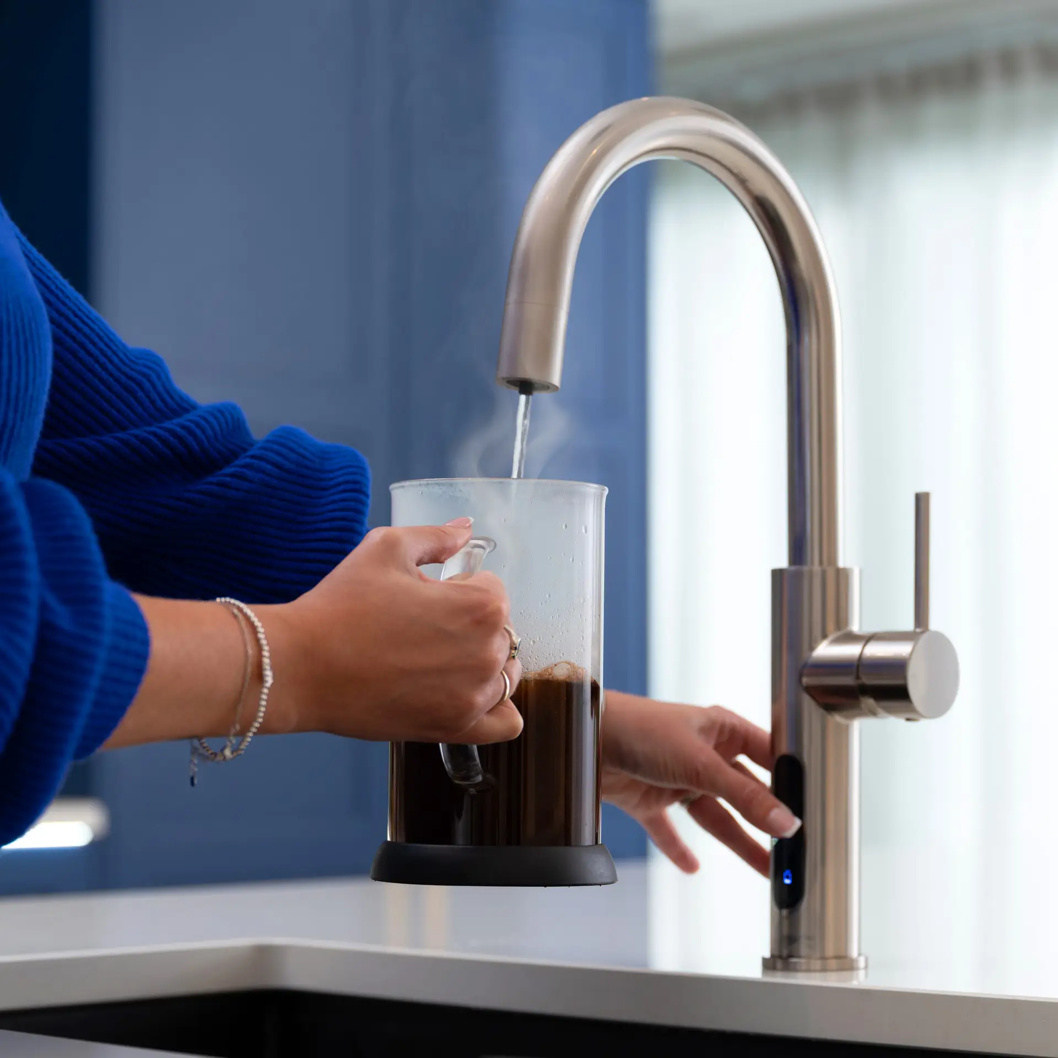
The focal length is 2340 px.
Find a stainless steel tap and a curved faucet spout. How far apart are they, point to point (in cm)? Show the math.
Stainless steel tap: pixel (814, 503), depth ≈ 110.2 cm
Curved faucet spout: pixel (780, 236), depth ≈ 111.6 cm
Offset in the image plane ≈ 12.8 cm
Depth offset = 111.6 - 110.2 = 1.4 cm
Straight-line distance = √(offset in the image plane² + depth offset²) = √(12.8² + 1.4²) = 12.9 cm
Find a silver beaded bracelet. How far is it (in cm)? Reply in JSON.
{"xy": [262, 701], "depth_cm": 90.0}
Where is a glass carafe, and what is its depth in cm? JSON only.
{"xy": [547, 697], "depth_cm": 98.4}
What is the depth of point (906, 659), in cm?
105.2
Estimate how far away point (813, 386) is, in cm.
111.1
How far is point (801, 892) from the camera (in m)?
1.078
